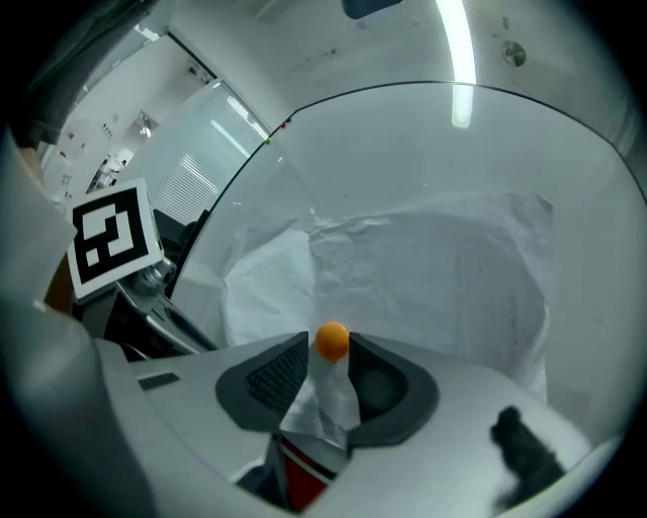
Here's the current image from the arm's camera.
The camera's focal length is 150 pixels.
the point at x=194, y=216 depth: 845 millimeters.
depth reading for the point at x=257, y=174: 340 millimeters.
the point at x=194, y=216 ↔ the point at x=417, y=190 distance: 1253 millimeters.
less depth (the point at x=353, y=323 vs the point at x=417, y=190): The point at x=353, y=323.
sensor-to-point at x=413, y=258 distance: 112 millimeters.
distance from camera to the point at x=318, y=383: 103 millimeters.
